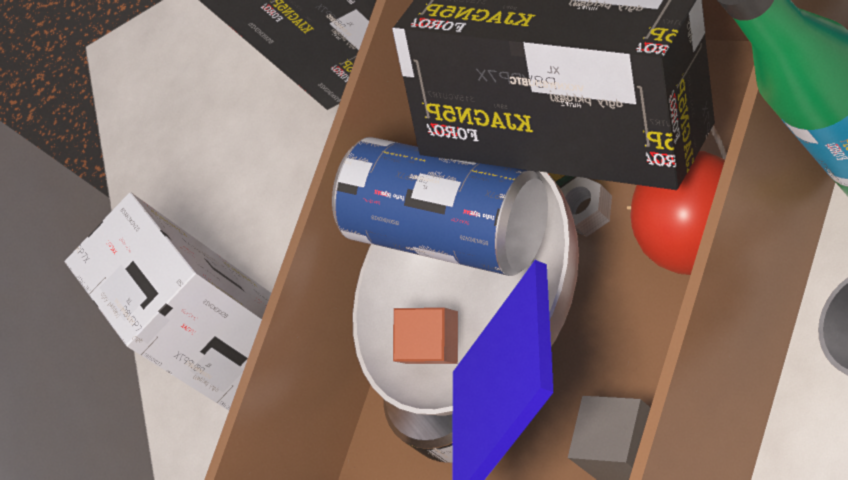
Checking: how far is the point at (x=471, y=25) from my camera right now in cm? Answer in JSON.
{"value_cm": 134}
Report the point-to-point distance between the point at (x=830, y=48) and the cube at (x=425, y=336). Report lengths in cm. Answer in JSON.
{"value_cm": 32}
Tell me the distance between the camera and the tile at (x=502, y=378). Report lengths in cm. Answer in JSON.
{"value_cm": 130}
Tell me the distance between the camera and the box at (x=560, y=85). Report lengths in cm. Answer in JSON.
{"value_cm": 132}
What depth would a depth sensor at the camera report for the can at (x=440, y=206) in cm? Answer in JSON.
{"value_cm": 138}
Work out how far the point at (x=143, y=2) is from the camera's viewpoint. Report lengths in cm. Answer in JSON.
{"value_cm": 328}
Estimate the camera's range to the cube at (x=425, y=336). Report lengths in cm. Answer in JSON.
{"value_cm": 141}
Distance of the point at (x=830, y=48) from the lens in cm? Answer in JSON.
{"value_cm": 125}
